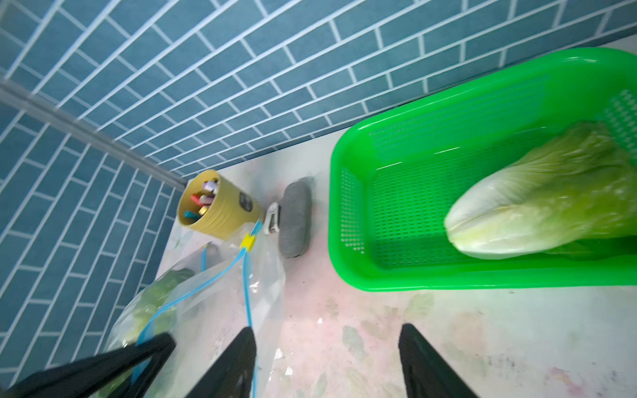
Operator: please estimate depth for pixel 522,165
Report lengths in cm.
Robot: Roughly 26.9 cm.
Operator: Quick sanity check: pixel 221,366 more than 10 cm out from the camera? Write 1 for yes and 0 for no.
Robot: 0
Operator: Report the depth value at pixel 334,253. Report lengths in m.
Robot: 0.325 m or so.
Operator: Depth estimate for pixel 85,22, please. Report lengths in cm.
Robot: 39.6 cm from the camera.
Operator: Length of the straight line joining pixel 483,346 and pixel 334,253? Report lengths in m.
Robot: ~0.220 m
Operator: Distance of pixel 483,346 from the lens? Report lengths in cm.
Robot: About 28.7 cm from the camera.
